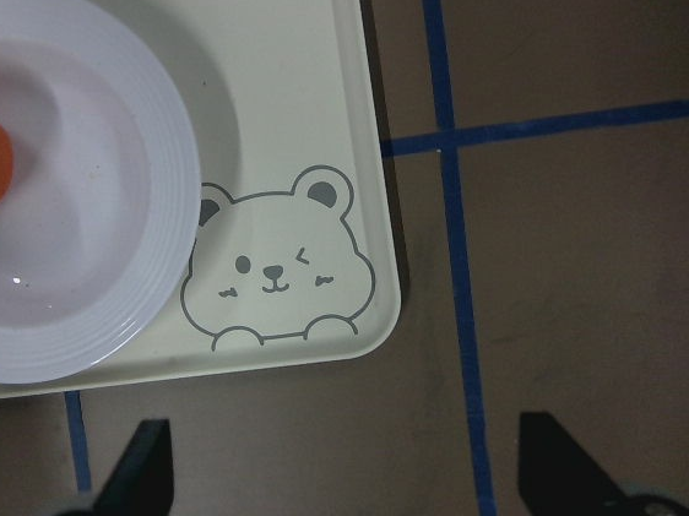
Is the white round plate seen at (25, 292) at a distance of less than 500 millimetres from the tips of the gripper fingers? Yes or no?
Yes
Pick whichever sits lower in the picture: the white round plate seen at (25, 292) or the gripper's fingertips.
The gripper's fingertips
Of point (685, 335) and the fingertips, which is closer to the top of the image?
Point (685, 335)
